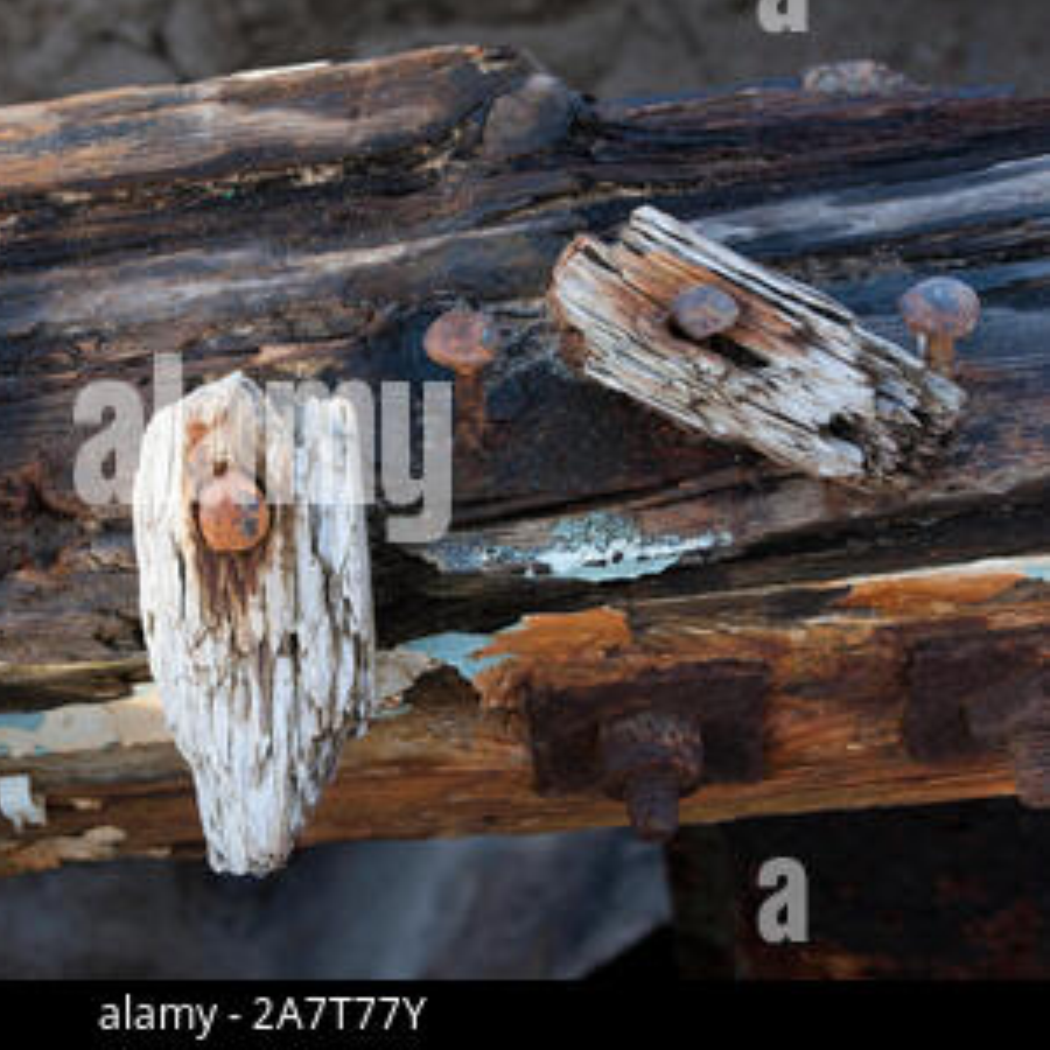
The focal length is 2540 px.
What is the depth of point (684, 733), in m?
1.145
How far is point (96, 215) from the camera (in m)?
1.172
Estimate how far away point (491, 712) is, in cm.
117.0
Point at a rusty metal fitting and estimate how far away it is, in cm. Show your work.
Position in the image: (652, 768)
Edge pixels: (649, 712), (659, 841)
Span in pixels = sqrt((659 - 649)**2 + (841 - 712)**2) = 129 px
Actual span ~ 5.9 cm
Depth = focal length * actual span / span in pixels = 2540 * 5.9 / 129 = 116.2 cm
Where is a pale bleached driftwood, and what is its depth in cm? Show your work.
Position in the image: (257, 610)
Edge pixels: (243, 376), (264, 873)
Span in pixels = sqrt((264 - 243)**2 + (873 - 376)**2) = 497 px
Actual span ~ 19.7 cm
Depth = focal length * actual span / span in pixels = 2540 * 19.7 / 497 = 100.7 cm
